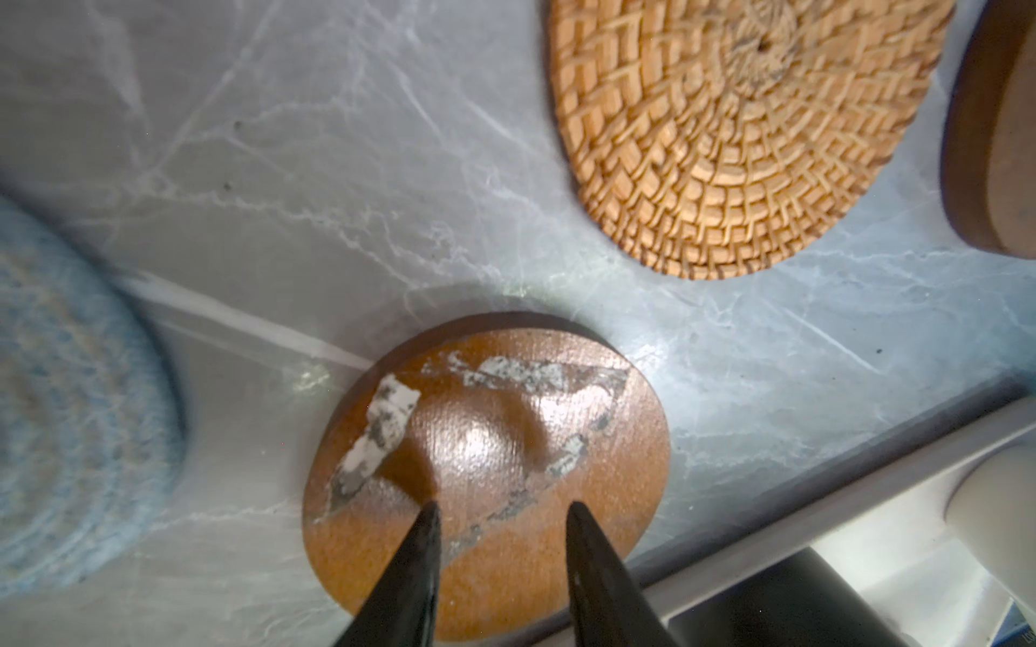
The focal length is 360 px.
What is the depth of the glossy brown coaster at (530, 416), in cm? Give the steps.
Physical size ≈ 10.5 cm
Opposite edges: (334, 597), (623, 357)
Size in pixels = √((623 - 334)² + (597 - 357)²) = 376 px
Depth = focal length × physical size / size in pixels = 360 × 10.5 / 376 = 10.1 cm
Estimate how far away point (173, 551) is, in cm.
10.1
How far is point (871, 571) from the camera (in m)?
0.200
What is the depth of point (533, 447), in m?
0.103
